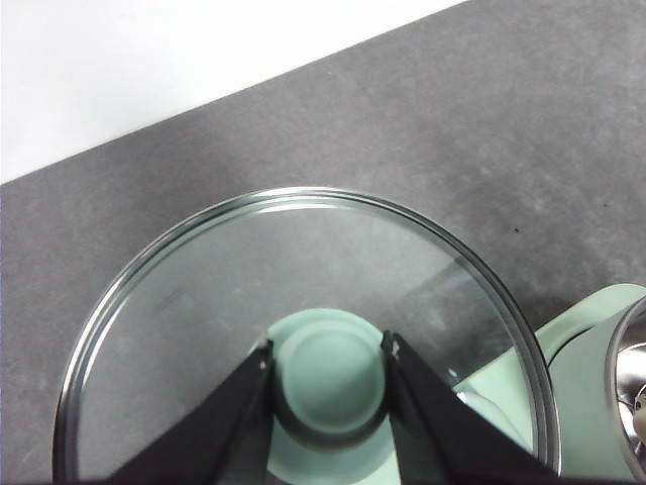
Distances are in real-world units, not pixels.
Between the spot at pixel 190,439 and the spot at pixel 191,63, the distance is 43 centimeters.
The estimated depth of the spot at pixel 191,63 from the camera is 44 centimeters.
Out of the spot at pixel 111,74 and the spot at pixel 158,299, closest to the camera is the spot at pixel 158,299.
